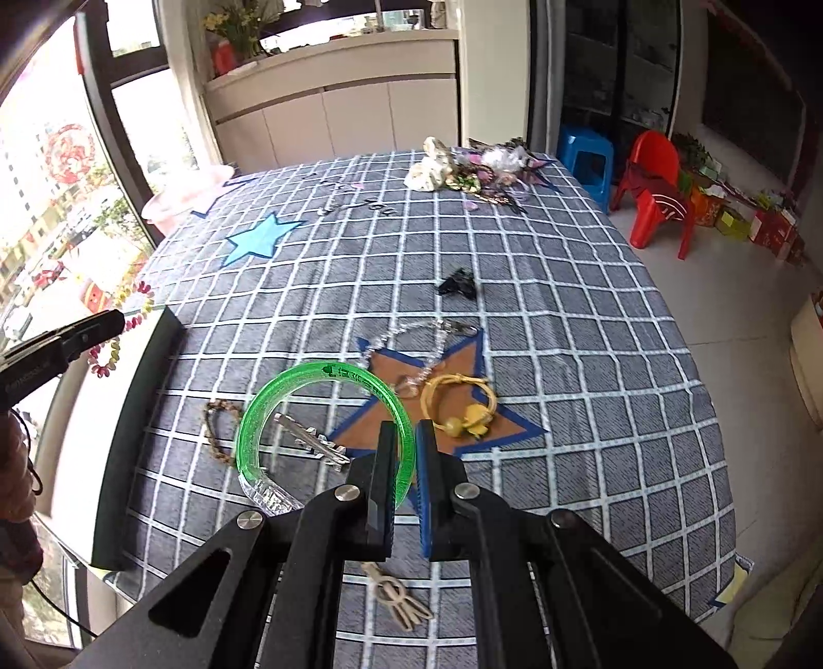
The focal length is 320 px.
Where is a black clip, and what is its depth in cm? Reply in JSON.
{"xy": [458, 284], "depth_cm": 28.0}
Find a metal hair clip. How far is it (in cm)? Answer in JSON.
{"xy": [314, 440], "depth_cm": 21.3}
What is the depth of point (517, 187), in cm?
41.9
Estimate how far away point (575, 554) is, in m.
0.053
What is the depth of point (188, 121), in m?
0.912
